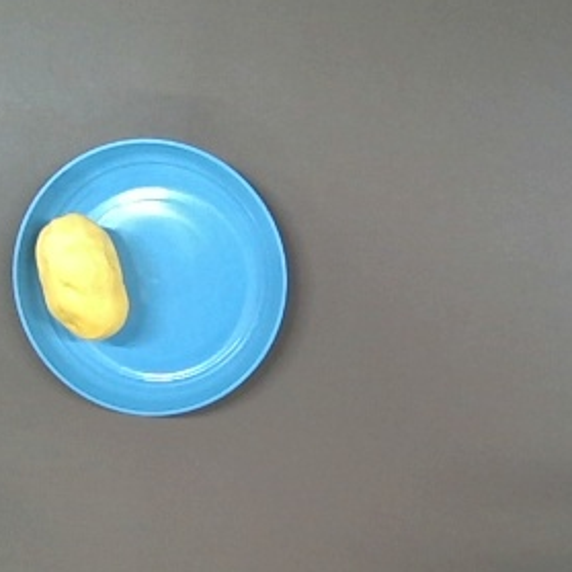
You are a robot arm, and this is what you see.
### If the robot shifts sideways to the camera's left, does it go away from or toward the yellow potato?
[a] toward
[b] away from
[a] toward

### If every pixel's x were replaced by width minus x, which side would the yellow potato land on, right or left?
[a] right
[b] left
[a] right

